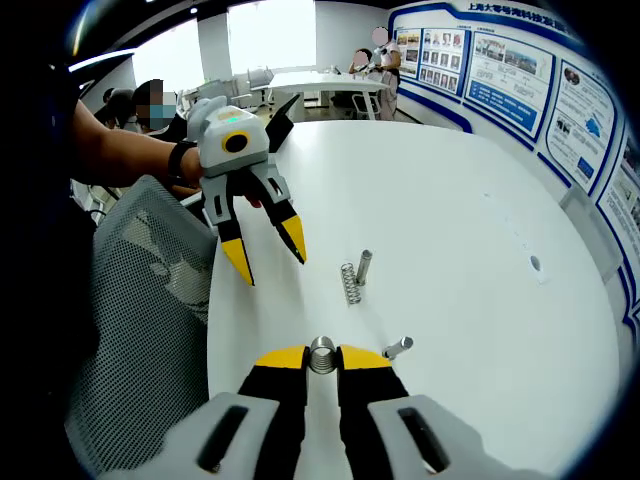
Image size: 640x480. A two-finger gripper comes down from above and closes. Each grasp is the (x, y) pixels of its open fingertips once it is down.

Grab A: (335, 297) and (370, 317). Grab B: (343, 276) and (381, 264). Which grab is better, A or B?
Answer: B

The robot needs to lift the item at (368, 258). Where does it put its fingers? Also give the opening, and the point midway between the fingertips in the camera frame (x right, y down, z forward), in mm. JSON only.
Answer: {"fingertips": [[355, 252], [360, 289]], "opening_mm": 52, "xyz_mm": [39, 25, 242]}

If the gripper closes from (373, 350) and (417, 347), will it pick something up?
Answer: Yes

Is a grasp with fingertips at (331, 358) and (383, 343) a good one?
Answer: No

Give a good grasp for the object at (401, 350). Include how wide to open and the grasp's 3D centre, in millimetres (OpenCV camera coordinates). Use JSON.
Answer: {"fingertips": [[371, 357], [419, 341]], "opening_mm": 54, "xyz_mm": [72, 101, 183]}

